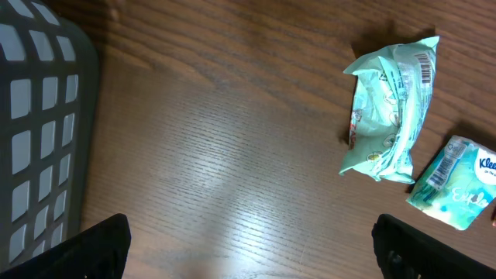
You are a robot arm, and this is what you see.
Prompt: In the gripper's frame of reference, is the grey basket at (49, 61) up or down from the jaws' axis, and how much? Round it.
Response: It's 5 cm up.

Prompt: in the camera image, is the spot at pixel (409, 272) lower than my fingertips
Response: Yes.

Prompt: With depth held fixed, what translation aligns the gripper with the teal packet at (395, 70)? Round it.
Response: The move is 11 cm right and 4 cm up.

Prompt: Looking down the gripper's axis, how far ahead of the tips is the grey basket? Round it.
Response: 9 cm.

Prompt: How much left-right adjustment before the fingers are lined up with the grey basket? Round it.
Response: 13 cm left to line up with the grey basket.

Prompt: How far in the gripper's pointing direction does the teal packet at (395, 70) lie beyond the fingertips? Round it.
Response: Still 12 cm.

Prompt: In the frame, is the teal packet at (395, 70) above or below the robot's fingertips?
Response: In the frame, the teal packet at (395, 70) is above the robot's fingertips.

